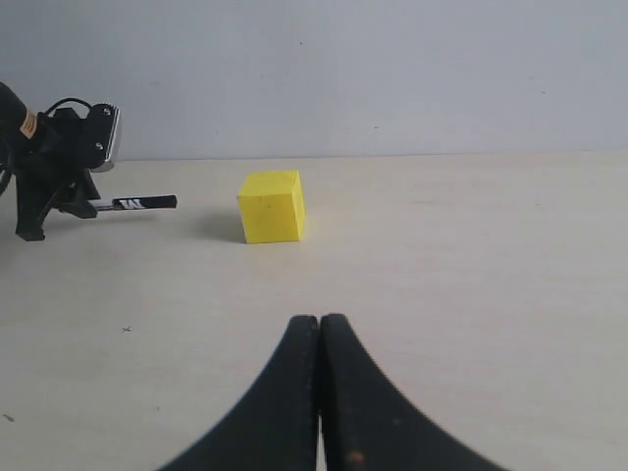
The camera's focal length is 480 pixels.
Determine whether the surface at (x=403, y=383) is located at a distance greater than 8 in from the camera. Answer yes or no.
Yes
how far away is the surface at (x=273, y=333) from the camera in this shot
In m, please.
Approximately 0.384 m
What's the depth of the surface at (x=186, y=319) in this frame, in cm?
Approximately 41.2 cm
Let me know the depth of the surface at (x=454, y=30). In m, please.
Approximately 0.590 m
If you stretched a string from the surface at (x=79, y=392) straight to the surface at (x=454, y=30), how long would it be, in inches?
Approximately 21.4 in
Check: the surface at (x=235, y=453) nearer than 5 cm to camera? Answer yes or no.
No
